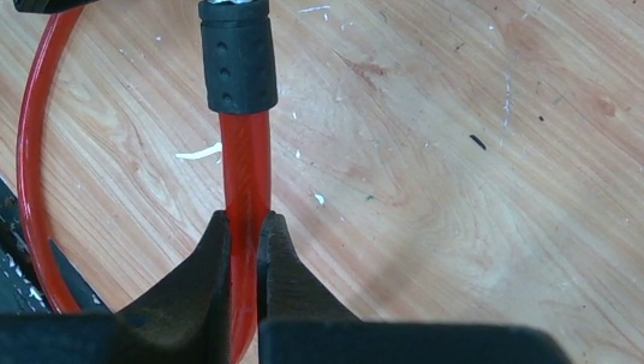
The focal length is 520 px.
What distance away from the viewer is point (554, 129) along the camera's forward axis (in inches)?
9.90

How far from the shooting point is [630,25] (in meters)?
0.244

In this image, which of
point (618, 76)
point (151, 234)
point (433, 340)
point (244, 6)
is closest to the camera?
point (433, 340)

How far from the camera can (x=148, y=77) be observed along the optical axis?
0.966 ft

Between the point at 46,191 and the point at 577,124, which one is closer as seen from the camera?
the point at 577,124

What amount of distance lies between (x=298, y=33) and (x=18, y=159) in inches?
7.54

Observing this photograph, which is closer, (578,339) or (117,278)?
(578,339)

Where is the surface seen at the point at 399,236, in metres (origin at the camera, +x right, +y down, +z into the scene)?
(0.038, 0.027, 0.266)

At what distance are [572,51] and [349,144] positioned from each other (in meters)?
0.113

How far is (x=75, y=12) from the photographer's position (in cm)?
30.2

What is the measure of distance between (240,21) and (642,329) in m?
0.235

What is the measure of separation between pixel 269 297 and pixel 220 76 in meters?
0.048

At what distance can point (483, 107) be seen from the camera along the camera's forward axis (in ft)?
0.845

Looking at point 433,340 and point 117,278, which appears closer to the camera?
point 433,340

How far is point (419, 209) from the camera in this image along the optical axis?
26.4 centimetres

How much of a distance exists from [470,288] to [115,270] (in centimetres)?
19.8

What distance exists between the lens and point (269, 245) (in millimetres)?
115

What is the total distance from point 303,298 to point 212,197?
20.9 cm

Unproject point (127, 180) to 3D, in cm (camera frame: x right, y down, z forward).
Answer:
(-11.5, -0.1, 29.8)

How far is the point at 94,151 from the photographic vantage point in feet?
0.993

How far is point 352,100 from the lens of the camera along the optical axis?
0.270 meters

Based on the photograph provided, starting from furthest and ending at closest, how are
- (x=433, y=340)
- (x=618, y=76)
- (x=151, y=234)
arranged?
(x=151, y=234), (x=618, y=76), (x=433, y=340)

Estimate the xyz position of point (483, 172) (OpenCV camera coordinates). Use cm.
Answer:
(7.7, -0.5, 25.8)
